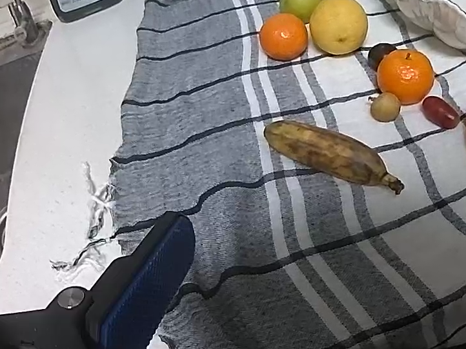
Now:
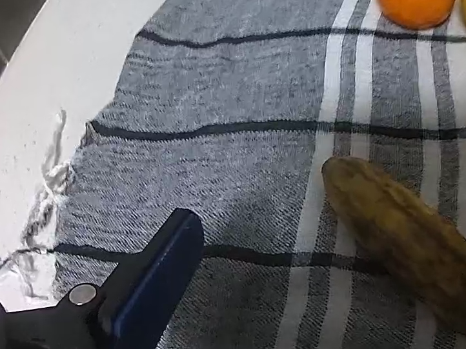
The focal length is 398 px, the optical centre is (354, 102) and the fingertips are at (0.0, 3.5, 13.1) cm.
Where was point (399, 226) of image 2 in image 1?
[311, 136]
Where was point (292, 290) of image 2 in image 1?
[269, 194]
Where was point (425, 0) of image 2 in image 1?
[291, 40]
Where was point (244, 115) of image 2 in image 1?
[210, 126]
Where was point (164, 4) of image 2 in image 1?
[132, 83]
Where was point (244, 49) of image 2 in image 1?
[195, 96]
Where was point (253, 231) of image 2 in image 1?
[238, 174]
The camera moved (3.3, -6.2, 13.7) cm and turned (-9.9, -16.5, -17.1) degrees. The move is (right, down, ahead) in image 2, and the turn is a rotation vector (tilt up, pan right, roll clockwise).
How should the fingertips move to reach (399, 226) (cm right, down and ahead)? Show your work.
In image 1: (311, 136)
Lens distortion: small
Corrected for the turn = (311, 136) rotated by (9.9, 16.5, 17.1) degrees = (427, 71)
Parallax in y = 71 - 226 = -155 px
Pixels from centre = 71 - 102 = -31 px
Depth = (focal length · move down - pixels from centre · move ahead) / parallax = (398 · (-6.2) - (-31) · 13.7) / (-155) = (-2467.6 - (-424.7)) / (-155) = -2042.9 / (-155) = 13.2 cm
Right of the camera ≈ 1.5 cm
Down from the camera ≈ 4.3 cm
From the fingertips = (right, down, depth) - fingertips = (1.5, 4.3, 13.2) - (0.0, 3.5, 13.1) = (1.5, 0.8, 0.1) cm
Between the fingers? yes
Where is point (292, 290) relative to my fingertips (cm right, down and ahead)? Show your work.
In image 1: (269, 194)
Lens distortion: too large to triangulate
Depth by eye ≈ 13.6 cm
Right of the camera ≈ -2.4 cm
Down from the camera ≈ 7.0 cm
From the fingertips = (right, down, depth) - fingertips = (-2.4, 7.0, 13.6) - (0.0, 3.5, 13.1) = (-2.4, 3.5, 0.5) cm
Between the fingers? no
